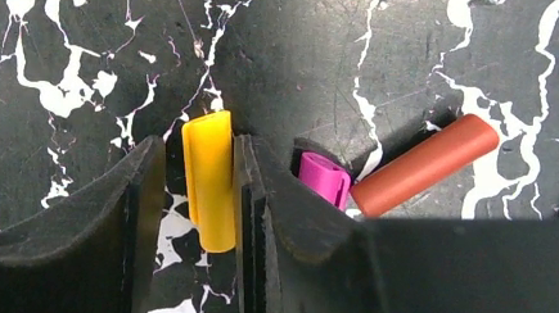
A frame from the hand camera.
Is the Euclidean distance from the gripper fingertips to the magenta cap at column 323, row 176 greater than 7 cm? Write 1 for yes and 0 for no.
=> 0
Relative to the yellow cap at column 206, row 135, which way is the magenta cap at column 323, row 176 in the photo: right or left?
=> right
